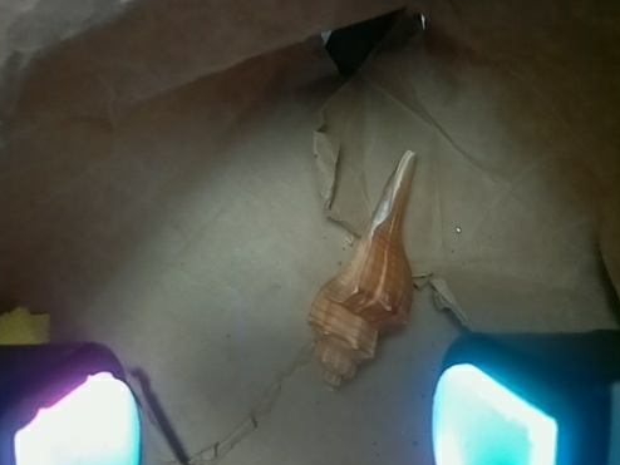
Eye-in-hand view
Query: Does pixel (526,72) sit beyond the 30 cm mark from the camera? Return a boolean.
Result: False
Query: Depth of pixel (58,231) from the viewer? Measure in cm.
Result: 12.9 cm.
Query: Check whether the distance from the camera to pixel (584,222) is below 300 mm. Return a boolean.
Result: True
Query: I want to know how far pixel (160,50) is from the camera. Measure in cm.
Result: 9.8 cm.
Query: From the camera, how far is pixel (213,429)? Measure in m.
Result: 0.143 m.
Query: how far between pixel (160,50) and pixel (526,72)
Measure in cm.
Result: 11.3 cm.
